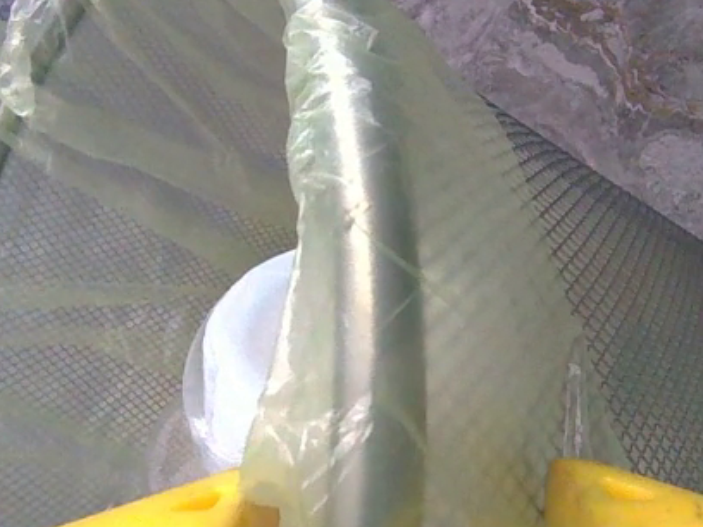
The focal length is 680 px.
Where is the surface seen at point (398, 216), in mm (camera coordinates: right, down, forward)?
(6, -6, 83)

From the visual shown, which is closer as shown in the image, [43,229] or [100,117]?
[100,117]

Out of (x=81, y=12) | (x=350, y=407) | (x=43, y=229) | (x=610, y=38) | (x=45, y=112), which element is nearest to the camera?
(x=350, y=407)

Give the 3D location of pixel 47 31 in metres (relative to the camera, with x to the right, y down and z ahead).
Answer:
(-0.099, -0.076, 0.223)

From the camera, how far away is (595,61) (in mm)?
391

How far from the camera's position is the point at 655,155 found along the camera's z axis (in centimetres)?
34.9

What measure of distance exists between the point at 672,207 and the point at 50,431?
30.5 cm

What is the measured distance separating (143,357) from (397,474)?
23.8 cm

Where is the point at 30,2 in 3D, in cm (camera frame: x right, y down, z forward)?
(-10.4, -8.5, 22.3)

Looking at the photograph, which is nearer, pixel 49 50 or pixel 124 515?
pixel 124 515

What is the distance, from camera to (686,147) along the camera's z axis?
33.6cm

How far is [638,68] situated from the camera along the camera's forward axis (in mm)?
367

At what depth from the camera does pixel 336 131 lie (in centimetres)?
8.3

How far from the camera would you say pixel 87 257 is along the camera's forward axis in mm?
280

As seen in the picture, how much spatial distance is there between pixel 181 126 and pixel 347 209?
0.194m

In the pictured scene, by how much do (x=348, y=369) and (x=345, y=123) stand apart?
0.030 m

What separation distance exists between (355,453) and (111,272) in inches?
9.25

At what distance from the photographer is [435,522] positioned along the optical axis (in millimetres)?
78

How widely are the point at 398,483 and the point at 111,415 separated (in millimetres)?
238

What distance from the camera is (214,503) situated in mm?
82

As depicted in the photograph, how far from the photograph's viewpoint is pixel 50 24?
222mm

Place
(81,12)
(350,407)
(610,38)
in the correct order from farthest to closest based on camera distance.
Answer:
1. (610,38)
2. (81,12)
3. (350,407)

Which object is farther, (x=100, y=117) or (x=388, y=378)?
(x=100, y=117)
